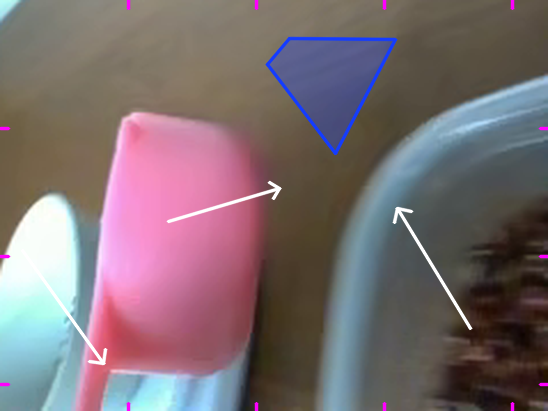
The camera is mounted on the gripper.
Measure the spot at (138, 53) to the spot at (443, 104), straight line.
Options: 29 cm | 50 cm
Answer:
29 cm
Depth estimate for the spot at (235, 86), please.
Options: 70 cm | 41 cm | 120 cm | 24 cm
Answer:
41 cm
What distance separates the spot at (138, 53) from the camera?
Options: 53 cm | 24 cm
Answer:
53 cm
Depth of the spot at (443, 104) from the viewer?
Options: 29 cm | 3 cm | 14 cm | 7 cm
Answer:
29 cm
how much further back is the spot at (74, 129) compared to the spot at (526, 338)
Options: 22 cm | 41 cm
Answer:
41 cm
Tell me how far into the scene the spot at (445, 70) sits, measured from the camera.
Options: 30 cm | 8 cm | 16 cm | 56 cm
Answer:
30 cm
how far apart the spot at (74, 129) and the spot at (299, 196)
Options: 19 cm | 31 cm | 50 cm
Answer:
31 cm
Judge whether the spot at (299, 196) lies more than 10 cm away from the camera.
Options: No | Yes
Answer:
Yes
